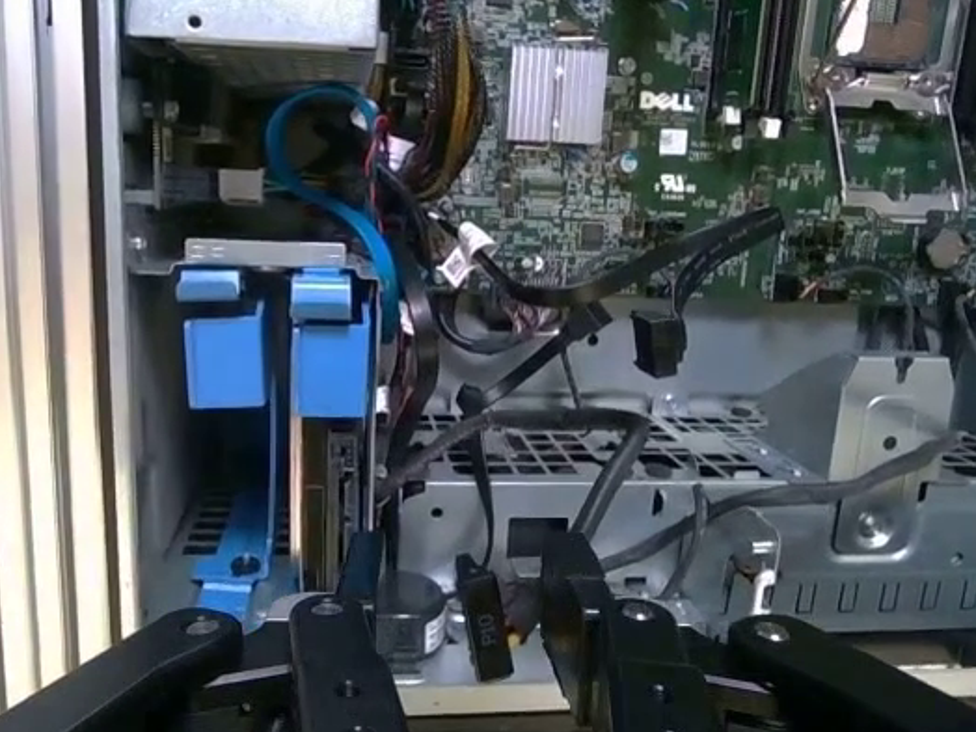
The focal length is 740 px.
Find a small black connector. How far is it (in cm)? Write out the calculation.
Position in the image: (660, 334)
Endpoints: (659, 313), (659, 377)
Size in the image = 377 - 313 = 64 px
Actual size ≈ 1.4 cm
Distance from the camera = focal length · actual size / size in the image = 740 · 1.4 / 64 = 16.2 cm
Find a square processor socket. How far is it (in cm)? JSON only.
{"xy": [880, 43], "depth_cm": 34.1}
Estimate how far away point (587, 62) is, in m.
0.324
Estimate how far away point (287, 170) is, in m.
0.262
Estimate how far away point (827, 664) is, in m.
0.099
